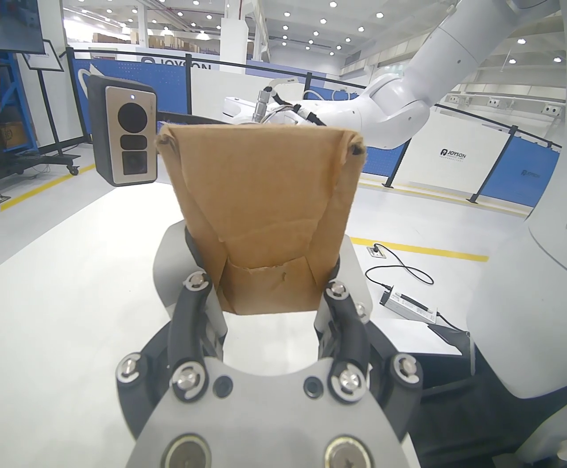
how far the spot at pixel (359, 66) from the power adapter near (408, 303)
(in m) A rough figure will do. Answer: 6.8m.
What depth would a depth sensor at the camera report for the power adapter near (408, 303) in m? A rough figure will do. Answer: 1.1m.
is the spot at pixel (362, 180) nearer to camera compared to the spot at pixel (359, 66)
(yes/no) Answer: Yes.
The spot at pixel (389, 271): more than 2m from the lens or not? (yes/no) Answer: No.
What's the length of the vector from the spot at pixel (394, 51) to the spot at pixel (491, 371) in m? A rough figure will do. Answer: 7.1m.
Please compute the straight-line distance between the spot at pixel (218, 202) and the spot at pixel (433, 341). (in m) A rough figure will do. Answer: 0.8m.
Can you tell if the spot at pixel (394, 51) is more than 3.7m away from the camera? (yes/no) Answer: Yes.
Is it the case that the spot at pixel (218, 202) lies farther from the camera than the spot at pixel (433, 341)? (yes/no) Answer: No.
